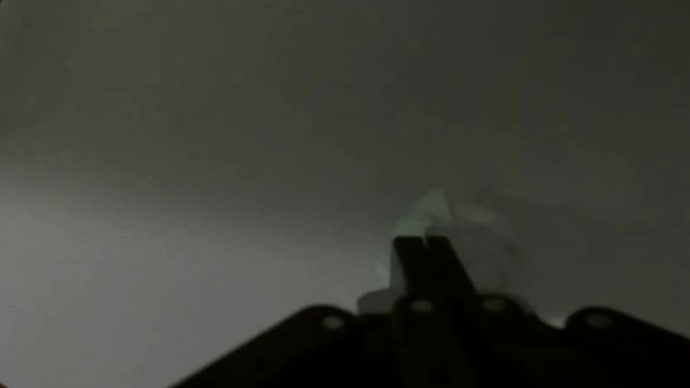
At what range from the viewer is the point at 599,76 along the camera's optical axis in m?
0.241

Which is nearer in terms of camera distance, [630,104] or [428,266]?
[428,266]

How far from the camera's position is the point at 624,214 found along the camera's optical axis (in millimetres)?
264

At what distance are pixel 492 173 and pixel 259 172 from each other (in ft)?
0.298

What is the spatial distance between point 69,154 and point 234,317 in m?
0.094

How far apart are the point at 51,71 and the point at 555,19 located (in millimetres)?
180

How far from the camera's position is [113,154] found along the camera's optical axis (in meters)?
0.234

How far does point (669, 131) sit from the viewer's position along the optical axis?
25.3cm

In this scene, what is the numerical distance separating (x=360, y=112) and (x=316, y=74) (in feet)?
0.071

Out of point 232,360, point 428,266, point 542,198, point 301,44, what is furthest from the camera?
point 542,198

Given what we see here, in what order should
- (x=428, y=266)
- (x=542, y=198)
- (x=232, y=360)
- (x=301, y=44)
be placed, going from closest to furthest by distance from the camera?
1. (x=232, y=360)
2. (x=428, y=266)
3. (x=301, y=44)
4. (x=542, y=198)

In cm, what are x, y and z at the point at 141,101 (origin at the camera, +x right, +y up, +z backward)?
(-7.4, 3.4, -22.8)

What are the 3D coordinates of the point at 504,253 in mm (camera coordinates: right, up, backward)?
(65, -25, -264)

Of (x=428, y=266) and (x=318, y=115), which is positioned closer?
(x=428, y=266)

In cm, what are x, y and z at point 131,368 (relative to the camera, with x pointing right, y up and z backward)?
(-9.4, -7.7, -27.0)

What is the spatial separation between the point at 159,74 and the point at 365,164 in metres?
0.083

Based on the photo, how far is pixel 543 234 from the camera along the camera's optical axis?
0.264m

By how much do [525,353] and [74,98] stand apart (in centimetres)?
18.5

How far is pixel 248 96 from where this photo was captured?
230 mm

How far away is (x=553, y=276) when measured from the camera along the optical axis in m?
0.271

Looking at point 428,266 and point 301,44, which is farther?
point 301,44

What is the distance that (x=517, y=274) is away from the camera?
0.882 feet

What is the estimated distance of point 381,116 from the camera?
0.238 meters
